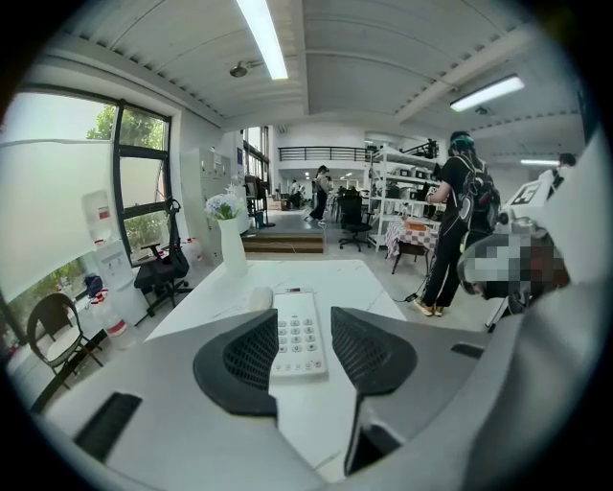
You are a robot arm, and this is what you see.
Question: When you look at this photo, can you tell me which of the two, point <259, 254> or point <413, 253>, is positioned farther away from the camera that took it? Answer in a sentence.
Answer: Of point <259, 254> and point <413, 253>, the one farther from the camera is point <259, 254>.

Question: How much distance separates the camera from point <295, 253>? Answer in a sentence.
Answer: Relative to the camera, point <295, 253> sits at a depth of 2.71 metres.

Question: Depth of point <350, 291> from the viewer? Answer in a sentence.
Answer: The distance between the camera and point <350, 291> comes out to 0.47 metres.

Question: Checking: how far is point <283, 157> from my camera right now? Answer in a sentence.
Answer: Judging by eye, point <283, 157> is 4.51 metres from the camera.

Question: Give me the depth of point <364, 160>. Answer in a sentence.
Answer: Seen from the camera, point <364, 160> lies at a depth of 4.33 metres.

Question: How far away from the viewer does point <358, 256> sit? Answer in a sentence.
Answer: The distance between the camera and point <358, 256> comes out to 2.51 metres.

Question: Point <364, 160> and point <350, 291>: distance? Answer in a sentence.
Answer: Point <364, 160> and point <350, 291> are 5.20 metres apart.

Question: Point <283, 157> to point <413, 253>, how far? Answer in a sentence.
Answer: The vector from point <283, 157> to point <413, 253> has a length of 4.70 metres.

